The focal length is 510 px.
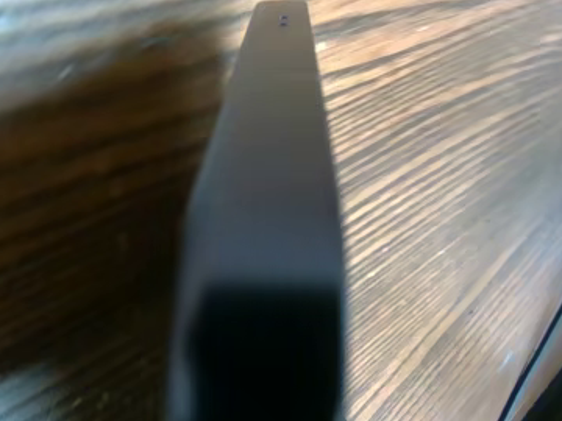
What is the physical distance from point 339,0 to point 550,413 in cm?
8.9

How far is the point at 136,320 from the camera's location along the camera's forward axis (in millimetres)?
100

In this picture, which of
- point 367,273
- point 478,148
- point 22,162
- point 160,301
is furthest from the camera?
point 478,148

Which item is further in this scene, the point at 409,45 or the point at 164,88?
the point at 409,45

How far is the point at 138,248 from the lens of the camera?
9.5cm

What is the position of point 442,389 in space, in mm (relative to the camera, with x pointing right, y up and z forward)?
(76, -84, 244)

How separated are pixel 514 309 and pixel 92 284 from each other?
0.253 metres

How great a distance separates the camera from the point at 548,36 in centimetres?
19.7

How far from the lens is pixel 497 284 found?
9.77 inches

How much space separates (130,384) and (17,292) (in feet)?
0.116

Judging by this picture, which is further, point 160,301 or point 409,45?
point 409,45

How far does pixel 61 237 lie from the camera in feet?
0.273

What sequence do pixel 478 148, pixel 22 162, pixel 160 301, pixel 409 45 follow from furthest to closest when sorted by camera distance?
pixel 478 148 → pixel 409 45 → pixel 160 301 → pixel 22 162

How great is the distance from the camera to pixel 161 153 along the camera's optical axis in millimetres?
92

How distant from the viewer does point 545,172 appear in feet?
0.796

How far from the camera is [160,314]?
0.341 ft

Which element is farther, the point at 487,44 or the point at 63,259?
the point at 487,44

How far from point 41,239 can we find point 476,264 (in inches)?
7.35

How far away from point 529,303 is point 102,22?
0.959 ft

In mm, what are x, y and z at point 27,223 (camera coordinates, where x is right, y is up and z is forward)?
(-41, -2, 78)

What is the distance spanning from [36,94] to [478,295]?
213 mm

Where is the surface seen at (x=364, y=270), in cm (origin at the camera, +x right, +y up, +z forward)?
(2.5, -1.8, 15.7)

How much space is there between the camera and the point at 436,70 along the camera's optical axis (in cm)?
14.9
